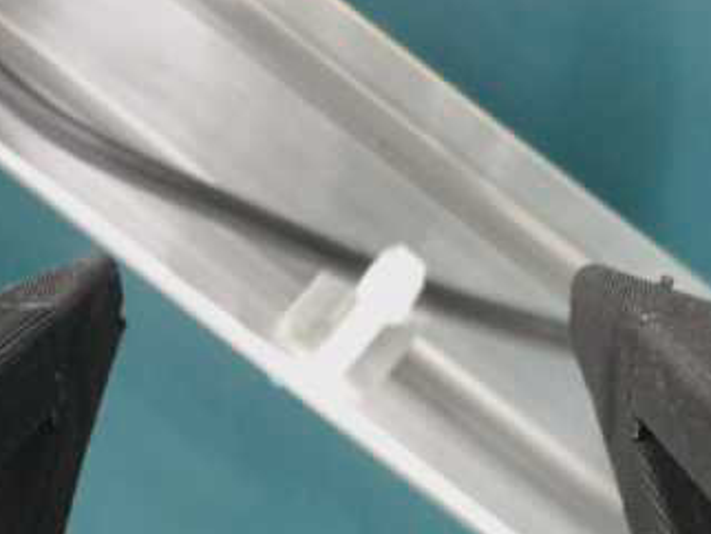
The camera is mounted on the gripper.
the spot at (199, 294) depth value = 9.9 inches
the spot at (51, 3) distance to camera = 10.1 inches
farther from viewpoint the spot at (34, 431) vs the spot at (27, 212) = the spot at (27, 212)
